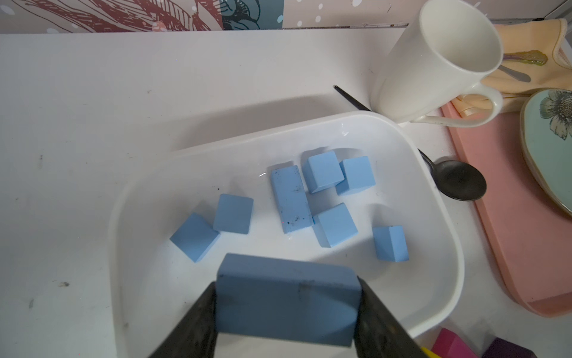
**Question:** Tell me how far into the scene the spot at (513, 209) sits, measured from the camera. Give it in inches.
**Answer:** The depth is 9.9 in.

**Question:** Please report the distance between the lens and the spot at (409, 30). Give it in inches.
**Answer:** The spot at (409, 30) sits about 7.3 in away.

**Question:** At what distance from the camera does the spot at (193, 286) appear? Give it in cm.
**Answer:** It's roughly 18.1 cm from the lens.

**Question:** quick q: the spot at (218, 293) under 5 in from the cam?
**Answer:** yes

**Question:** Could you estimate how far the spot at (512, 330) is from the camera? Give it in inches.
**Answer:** The camera is 8.4 in from the spot at (512, 330).

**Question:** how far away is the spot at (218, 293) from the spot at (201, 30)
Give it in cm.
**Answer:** About 32.7 cm.

